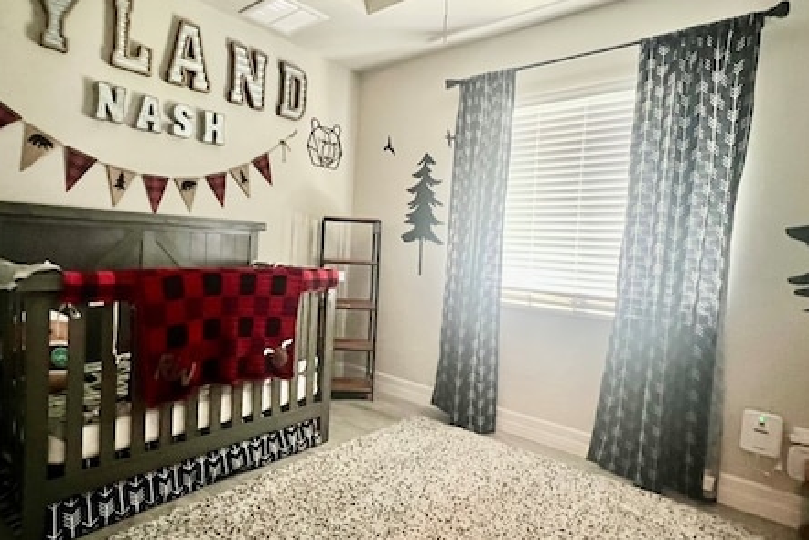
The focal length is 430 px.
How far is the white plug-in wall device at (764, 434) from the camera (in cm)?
178.5
